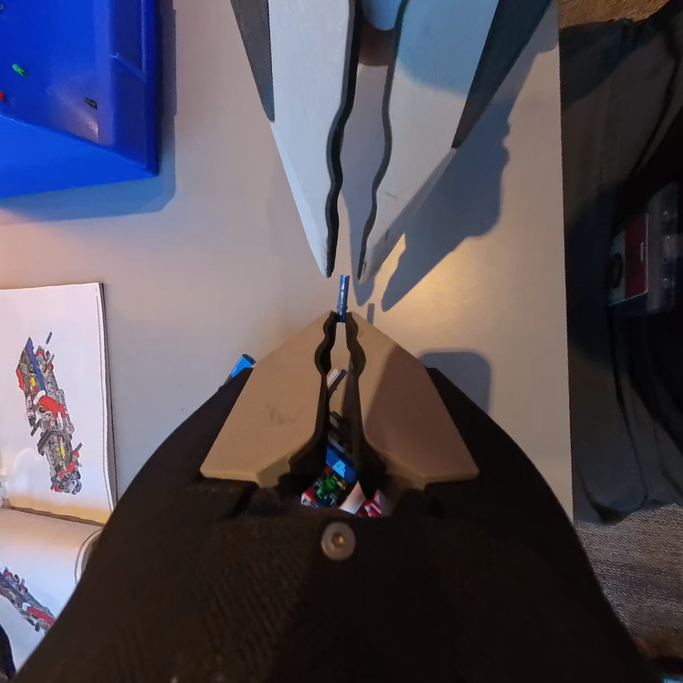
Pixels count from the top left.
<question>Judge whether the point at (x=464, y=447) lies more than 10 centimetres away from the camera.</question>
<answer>no</answer>
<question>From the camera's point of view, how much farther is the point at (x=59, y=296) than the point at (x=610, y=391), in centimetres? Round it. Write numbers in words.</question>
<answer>four centimetres</answer>
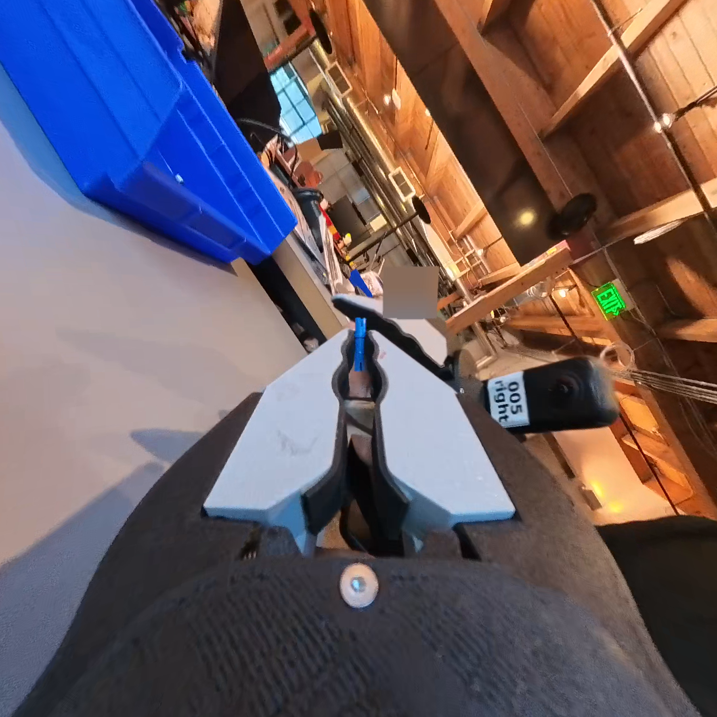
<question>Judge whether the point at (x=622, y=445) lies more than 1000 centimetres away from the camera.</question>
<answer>no</answer>
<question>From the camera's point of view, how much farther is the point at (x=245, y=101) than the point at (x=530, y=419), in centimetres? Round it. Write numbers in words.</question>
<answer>fifty-three centimetres</answer>
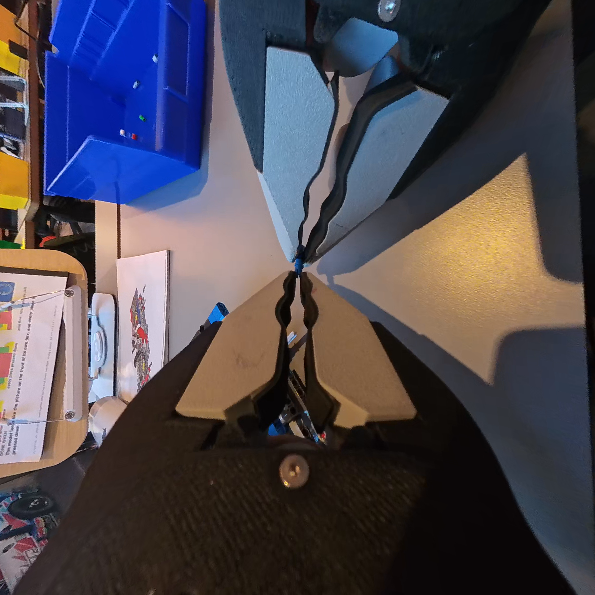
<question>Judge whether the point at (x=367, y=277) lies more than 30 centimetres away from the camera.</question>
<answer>no</answer>
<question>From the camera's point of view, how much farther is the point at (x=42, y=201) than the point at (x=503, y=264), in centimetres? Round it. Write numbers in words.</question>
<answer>one hundred thirty-six centimetres</answer>
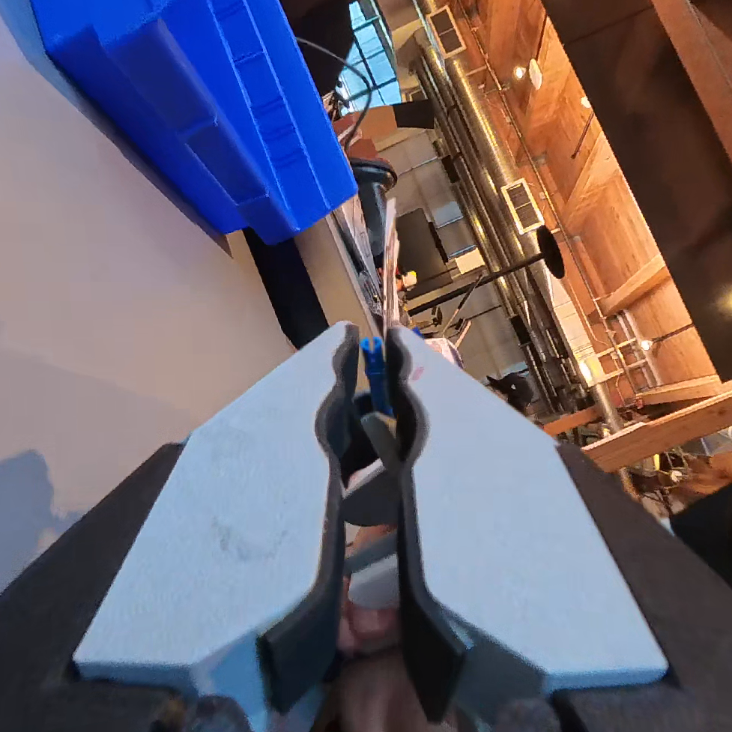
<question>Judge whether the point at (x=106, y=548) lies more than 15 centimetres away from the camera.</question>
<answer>no</answer>
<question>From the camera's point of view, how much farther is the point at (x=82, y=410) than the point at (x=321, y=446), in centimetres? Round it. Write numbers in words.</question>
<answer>eight centimetres</answer>
